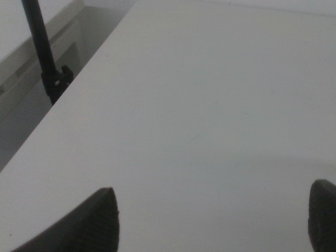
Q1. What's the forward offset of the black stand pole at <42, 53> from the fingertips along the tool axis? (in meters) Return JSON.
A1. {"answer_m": 0.341}

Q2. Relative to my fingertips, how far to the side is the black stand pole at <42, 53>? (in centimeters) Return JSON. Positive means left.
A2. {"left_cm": 22.6}

